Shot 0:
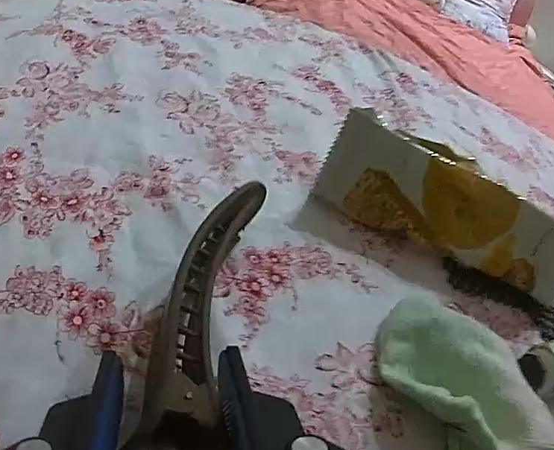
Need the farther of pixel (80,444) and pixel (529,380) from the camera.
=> Pixel (529,380) sits farther back.
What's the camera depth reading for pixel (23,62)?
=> About 214 millimeters.
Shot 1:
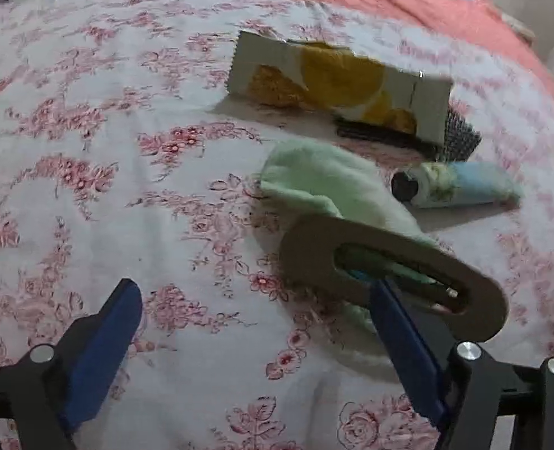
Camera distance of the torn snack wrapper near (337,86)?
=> Approximately 201 millimeters.
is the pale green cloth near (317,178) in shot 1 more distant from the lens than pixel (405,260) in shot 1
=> yes
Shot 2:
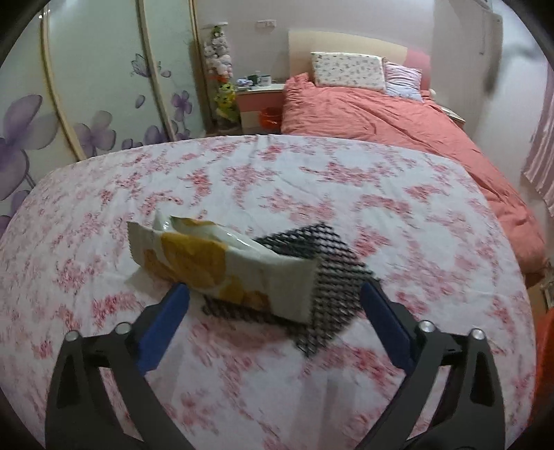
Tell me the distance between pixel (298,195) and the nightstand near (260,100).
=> About 1794 millimeters, straight-line.
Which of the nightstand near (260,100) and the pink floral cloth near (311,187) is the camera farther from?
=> The nightstand is the farther one.
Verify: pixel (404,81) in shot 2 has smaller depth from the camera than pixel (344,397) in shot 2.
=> no
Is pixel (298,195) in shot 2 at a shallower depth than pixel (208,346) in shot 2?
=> no
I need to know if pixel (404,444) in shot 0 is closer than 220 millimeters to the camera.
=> yes
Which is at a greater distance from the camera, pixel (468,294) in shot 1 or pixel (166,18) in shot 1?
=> Pixel (166,18) in shot 1.
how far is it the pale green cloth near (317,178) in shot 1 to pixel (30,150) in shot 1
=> I get 171 millimeters.
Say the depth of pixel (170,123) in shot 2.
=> It's about 1326 millimeters away.
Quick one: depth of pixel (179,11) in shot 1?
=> It's roughly 300 millimeters from the lens.
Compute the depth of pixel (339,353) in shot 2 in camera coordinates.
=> 113 millimeters from the camera.
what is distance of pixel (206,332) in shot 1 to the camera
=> Depth: 131 millimeters.
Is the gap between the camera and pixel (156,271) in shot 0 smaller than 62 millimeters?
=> no
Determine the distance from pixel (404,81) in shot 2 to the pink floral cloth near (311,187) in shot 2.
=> Straight line: 2127 millimeters.
